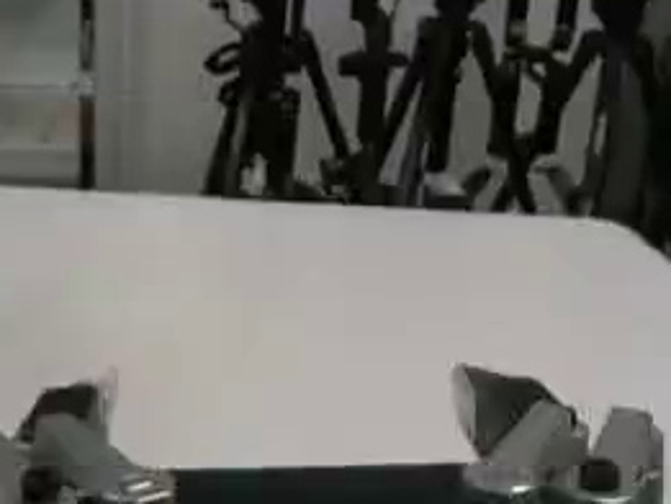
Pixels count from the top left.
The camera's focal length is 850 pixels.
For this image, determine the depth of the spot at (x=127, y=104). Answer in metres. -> 1.490 metres.
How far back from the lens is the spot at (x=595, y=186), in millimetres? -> That's 1279 millimetres.
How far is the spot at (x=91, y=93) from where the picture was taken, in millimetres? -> About 927 millimetres.
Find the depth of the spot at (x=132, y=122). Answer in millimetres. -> It's roughly 1518 millimetres from the lens.
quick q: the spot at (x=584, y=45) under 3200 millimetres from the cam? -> yes
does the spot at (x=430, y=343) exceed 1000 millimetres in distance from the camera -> no
